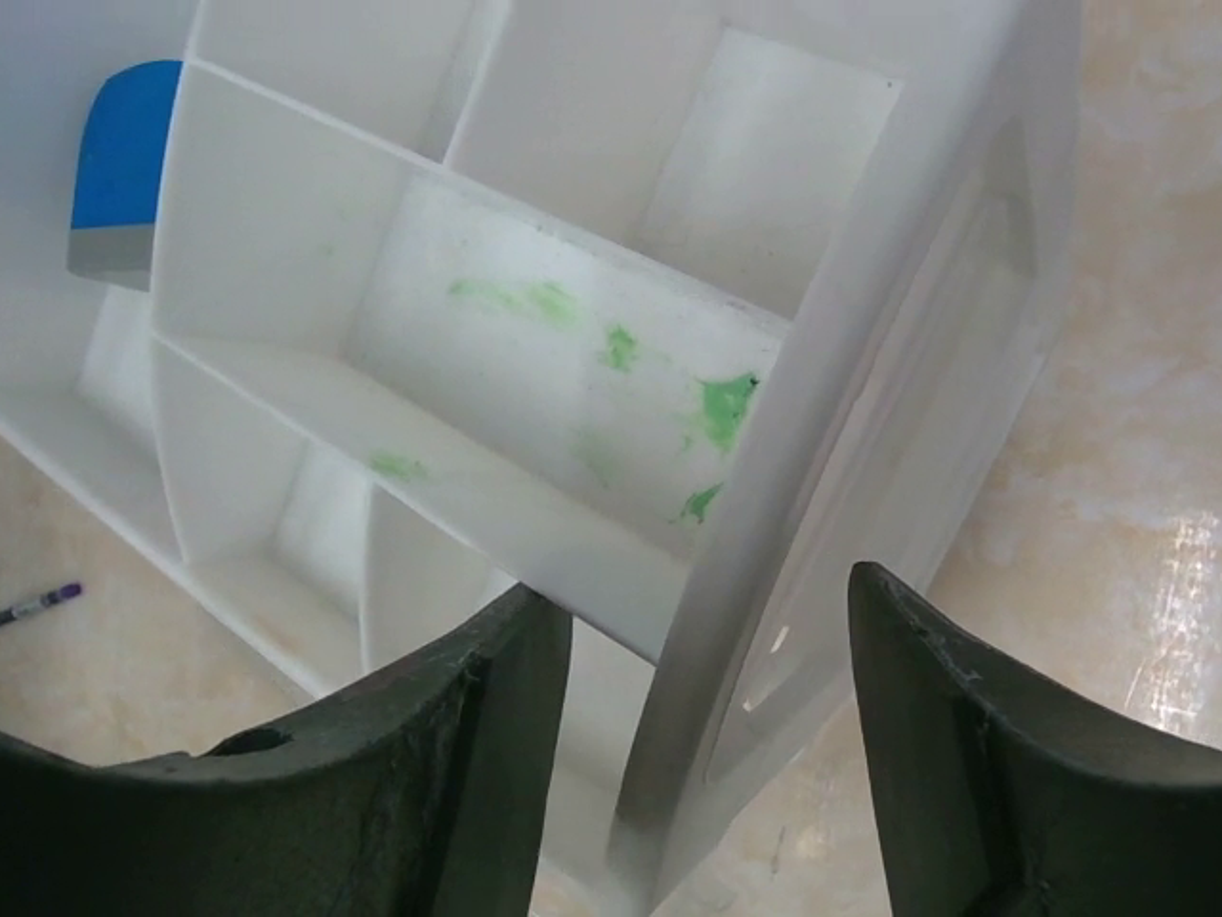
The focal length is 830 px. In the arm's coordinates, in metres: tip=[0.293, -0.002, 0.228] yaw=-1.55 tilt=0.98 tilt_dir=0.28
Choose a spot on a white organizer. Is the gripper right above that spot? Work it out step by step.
White organizer: pixel (587, 333)
Spot straight below the gripper: (709, 578)
Error right in the picture ≈ -0.031 m
Error up in the picture ≈ 0.048 m
Picture right, in the arm's axes = (cos(yaw), sin(yaw)) = (cos(-1.55), sin(-1.55)) = (0.021, -1.000)
Picture up, in the arm's axes = (-sin(yaw), cos(yaw)) = (1.000, 0.021)
Move = error right × picture right + error up × picture up = -0.031 × (0.021, -1.000) + 0.048 × (1.000, 0.021) = (0.047, 0.032) m
New position = tip + move = (0.293, -0.002) + (0.047, 0.032) = (0.340, 0.030) m
Distance to move = √(0.047² + 0.032²) = 0.057 m
Lined up (within 0.02 m)? 0.057 ≥ 0.02, so no
